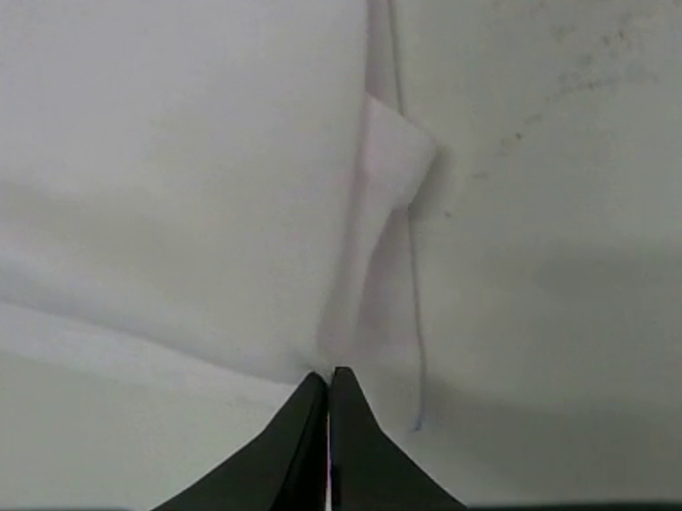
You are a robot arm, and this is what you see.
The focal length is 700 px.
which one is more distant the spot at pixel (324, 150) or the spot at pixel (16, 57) The spot at pixel (16, 57)
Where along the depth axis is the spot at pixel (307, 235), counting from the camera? ~7.4 inches
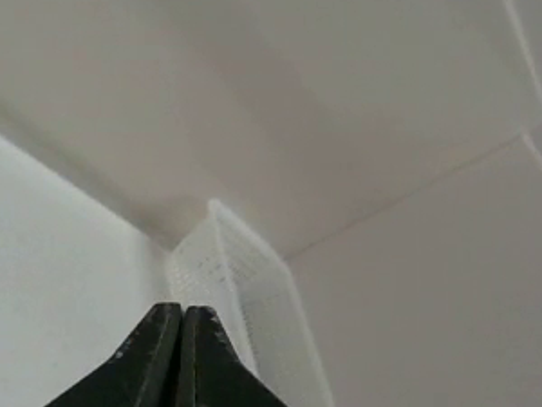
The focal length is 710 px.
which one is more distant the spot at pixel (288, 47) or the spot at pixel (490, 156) The spot at pixel (490, 156)
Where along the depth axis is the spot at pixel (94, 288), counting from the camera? ~30.7 inches
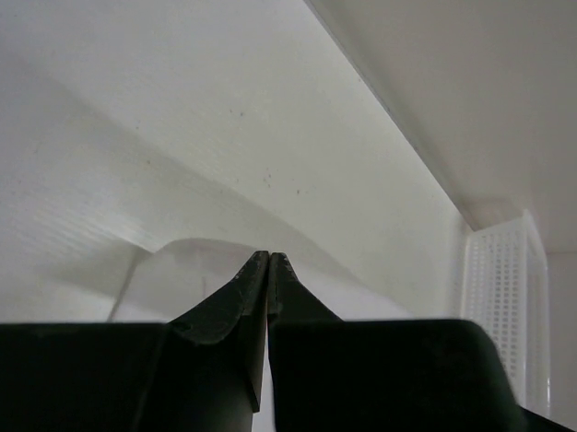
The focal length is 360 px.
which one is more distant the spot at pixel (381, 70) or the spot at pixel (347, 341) The spot at pixel (381, 70)
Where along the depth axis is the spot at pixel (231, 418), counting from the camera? ~2.6 inches
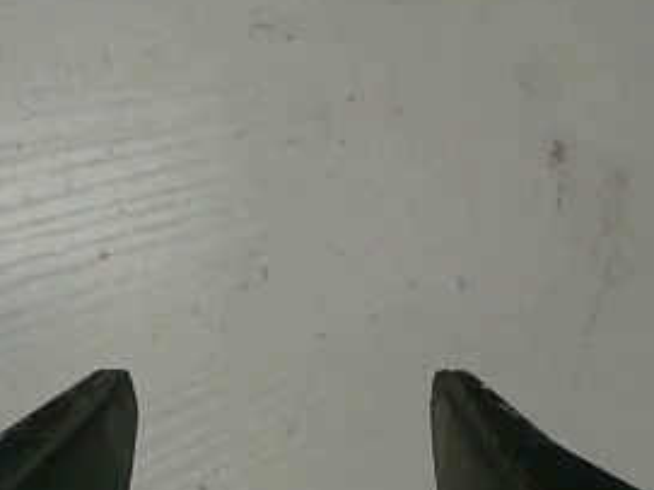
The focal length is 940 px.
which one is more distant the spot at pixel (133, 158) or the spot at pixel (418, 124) The spot at pixel (418, 124)
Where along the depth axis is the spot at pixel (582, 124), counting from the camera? ~13.2 inches
